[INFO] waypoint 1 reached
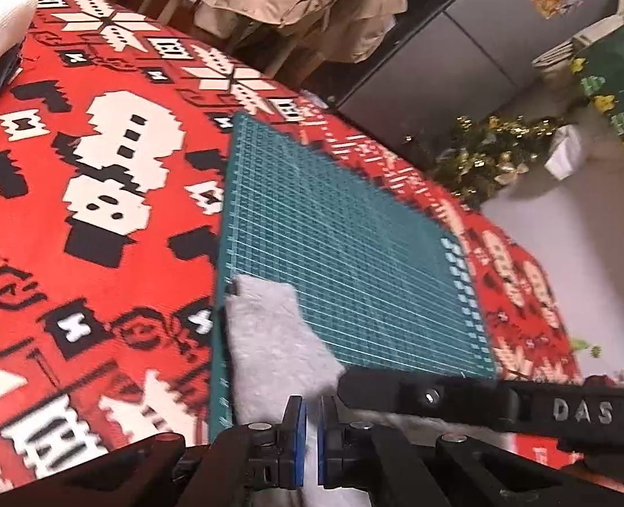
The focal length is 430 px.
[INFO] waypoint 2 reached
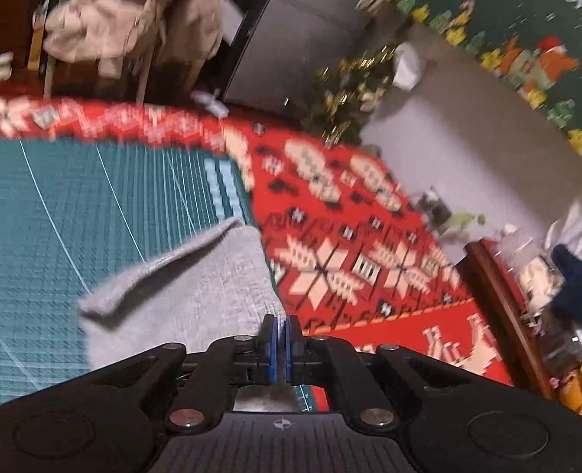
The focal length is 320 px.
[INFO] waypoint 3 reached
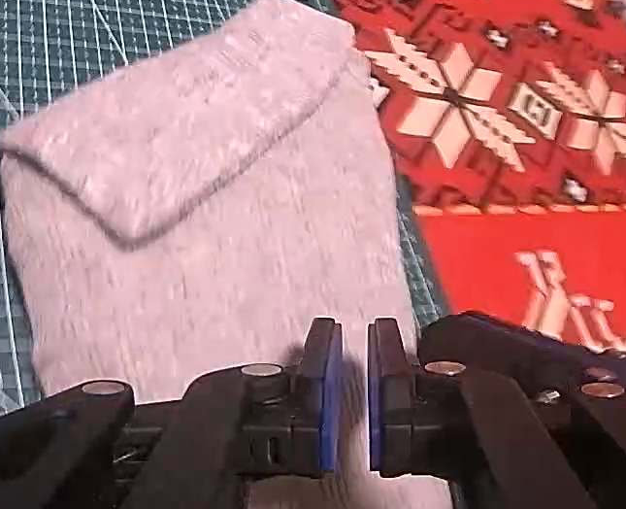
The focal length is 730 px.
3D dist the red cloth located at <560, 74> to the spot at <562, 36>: 2 inches
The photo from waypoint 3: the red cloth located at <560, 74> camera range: 16 inches
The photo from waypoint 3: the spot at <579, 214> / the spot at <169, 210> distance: 9 inches
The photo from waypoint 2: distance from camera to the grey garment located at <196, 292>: 9 inches
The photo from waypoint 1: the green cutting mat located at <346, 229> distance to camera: 13 inches
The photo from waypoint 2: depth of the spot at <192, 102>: 55 inches
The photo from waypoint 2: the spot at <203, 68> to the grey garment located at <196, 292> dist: 61 inches
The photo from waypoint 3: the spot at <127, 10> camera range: 10 inches
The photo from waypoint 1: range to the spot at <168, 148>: 10 inches
